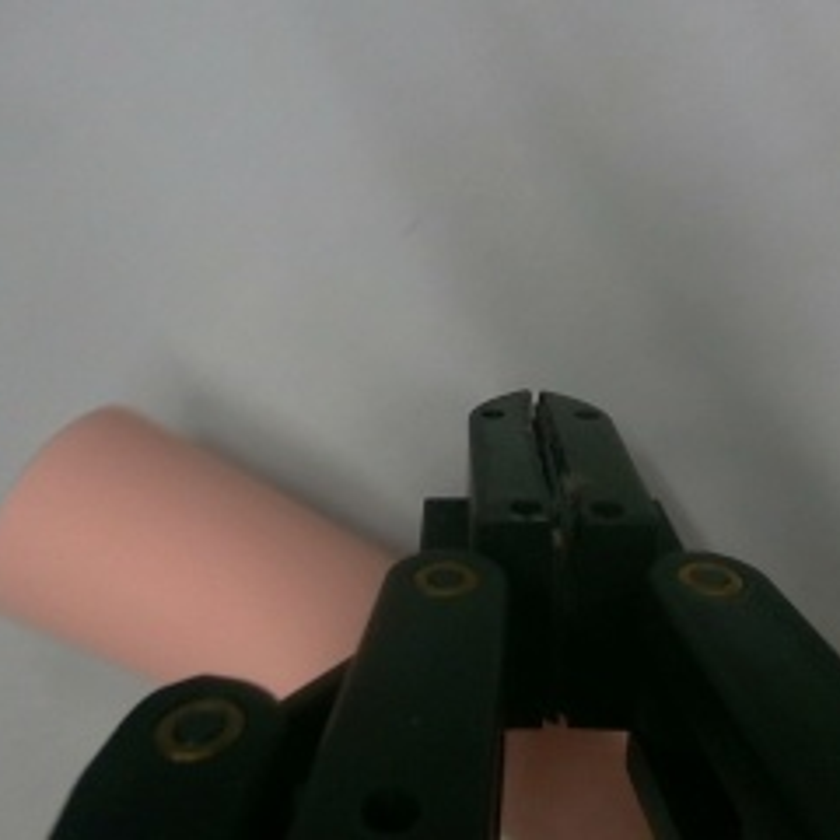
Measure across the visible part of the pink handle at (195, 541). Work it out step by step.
Real size ≈ 2.9 cm
Edges: (134, 665), (233, 468)
Size in pixels = √((233 - 134)² + (665 - 468)²) = 220 px
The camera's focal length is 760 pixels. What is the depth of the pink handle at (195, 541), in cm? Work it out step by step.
Depth = focal length · real size / size in pixels = 760 · 2.9 / 220 = 10.0 cm
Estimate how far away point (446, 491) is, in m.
0.115
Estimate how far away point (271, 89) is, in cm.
12.6
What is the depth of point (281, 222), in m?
0.123
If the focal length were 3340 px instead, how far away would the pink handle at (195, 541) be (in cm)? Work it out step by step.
Depth = focal length · real size / size in pixels = 3340 · 2.9 / 220 = 44.0 cm
